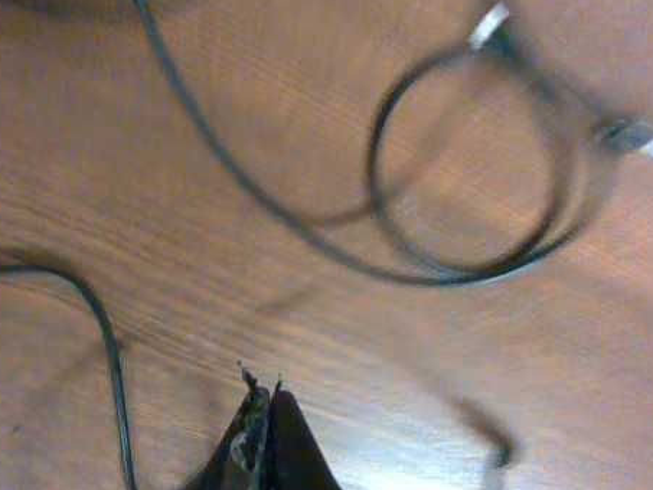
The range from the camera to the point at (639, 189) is 235 mm.
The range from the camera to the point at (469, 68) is 205 mm.
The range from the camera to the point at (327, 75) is 186 mm.
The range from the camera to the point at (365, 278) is 197 mm.
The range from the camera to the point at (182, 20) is 169 mm.
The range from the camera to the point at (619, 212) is 232 mm.
